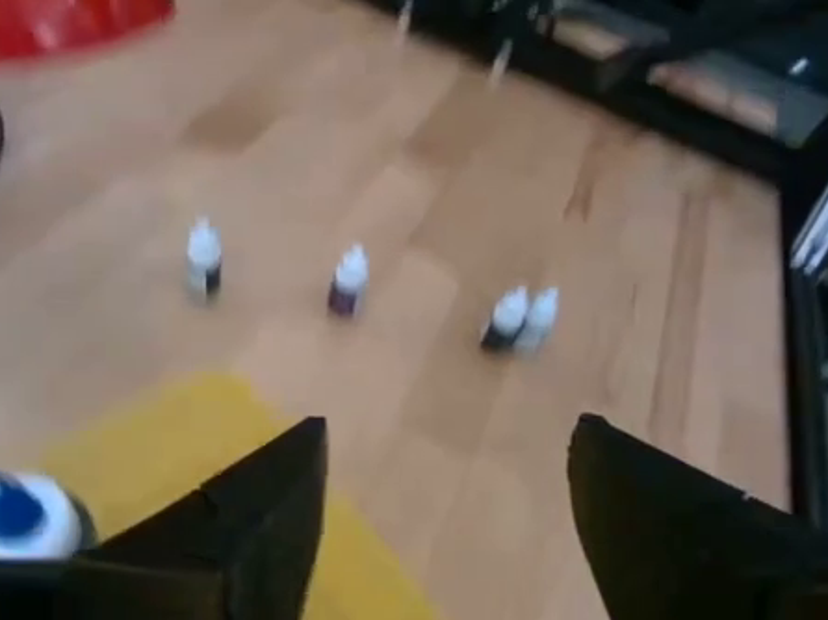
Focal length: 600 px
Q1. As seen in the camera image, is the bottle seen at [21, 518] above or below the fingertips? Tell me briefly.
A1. The bottle seen at [21, 518] appears below the fingertips in the camera image.

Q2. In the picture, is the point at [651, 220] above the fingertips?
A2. Yes.

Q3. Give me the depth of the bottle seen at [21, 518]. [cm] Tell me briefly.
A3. I'd estimate 16.5 cm.

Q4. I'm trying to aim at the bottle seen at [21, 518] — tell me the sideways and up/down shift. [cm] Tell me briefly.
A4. Just 10.8 cm to the left and 4.7 cm down.

